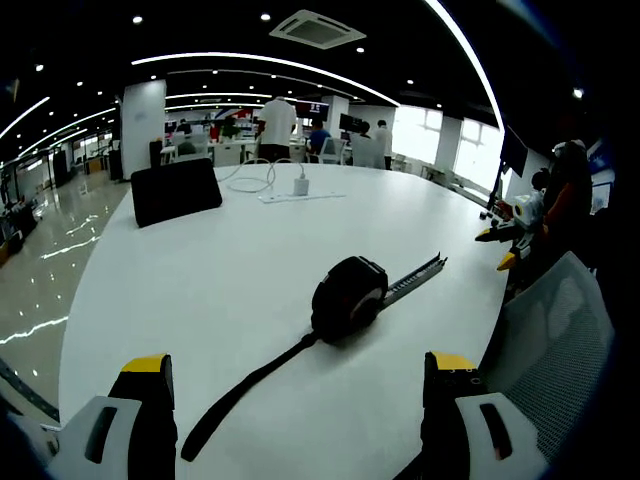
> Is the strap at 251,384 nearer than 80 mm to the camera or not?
no
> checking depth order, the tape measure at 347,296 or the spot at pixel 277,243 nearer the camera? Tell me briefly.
Pretty sure it's the tape measure at 347,296.
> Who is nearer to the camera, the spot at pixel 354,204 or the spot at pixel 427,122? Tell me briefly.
Pretty sure it's the spot at pixel 354,204.
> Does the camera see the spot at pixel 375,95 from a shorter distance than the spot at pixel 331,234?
no
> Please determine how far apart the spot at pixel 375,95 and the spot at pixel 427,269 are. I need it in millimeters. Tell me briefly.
About 6662 mm, straight-line.
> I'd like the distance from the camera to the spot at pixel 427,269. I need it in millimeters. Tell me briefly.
I'd say 352 mm.
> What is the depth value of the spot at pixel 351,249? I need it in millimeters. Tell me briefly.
It's about 403 mm away.
